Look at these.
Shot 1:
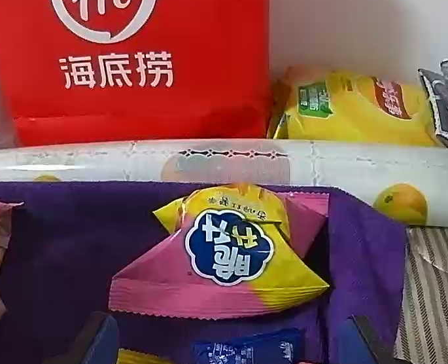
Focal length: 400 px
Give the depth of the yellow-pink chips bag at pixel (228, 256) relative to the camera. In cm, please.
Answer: 17.7
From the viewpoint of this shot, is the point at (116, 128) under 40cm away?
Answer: yes
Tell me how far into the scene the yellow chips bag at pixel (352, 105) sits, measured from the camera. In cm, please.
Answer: 31.3
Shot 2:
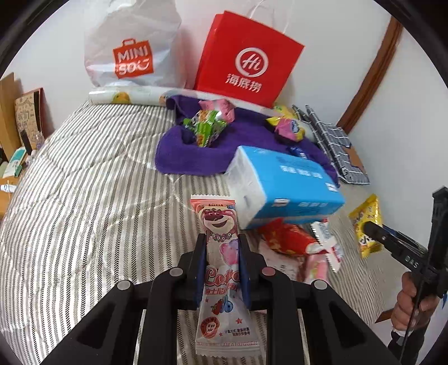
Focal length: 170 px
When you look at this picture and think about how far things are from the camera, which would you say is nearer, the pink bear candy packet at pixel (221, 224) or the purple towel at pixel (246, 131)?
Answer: pink bear candy packet
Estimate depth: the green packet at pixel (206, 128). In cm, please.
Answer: 23.0
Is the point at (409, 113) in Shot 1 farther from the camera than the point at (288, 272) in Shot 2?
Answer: yes
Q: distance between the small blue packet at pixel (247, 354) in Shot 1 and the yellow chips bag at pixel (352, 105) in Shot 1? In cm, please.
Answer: 22.0
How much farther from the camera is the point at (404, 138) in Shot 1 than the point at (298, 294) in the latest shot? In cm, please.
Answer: 23.1
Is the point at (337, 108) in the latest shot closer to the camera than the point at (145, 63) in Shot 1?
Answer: no
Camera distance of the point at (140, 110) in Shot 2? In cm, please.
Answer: 30.4
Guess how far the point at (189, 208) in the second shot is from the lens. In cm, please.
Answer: 18.5
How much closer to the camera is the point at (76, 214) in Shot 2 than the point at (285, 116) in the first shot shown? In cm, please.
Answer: 17.4
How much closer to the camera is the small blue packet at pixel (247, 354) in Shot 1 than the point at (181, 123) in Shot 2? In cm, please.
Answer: 10.1
